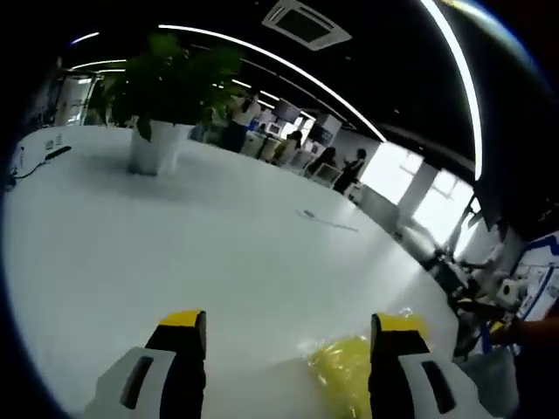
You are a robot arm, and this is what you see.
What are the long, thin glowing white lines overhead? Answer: Strip lights
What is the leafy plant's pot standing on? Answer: The white table
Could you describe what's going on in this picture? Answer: A gripper is held over a large white table, with a shiny yellow item near its right finger. A potted plant stands further back on the table. Beyond it is an office-like room with people, bright windows and curved strip lights on a dark ceiling.
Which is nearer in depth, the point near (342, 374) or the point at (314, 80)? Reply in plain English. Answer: It's the point near (342, 374).
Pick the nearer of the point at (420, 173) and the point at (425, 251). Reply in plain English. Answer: The point at (425, 251), it seems.
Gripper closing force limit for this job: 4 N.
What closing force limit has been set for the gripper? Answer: 4 N
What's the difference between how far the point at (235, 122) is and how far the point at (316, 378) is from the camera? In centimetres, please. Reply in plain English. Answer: 204 cm behind.
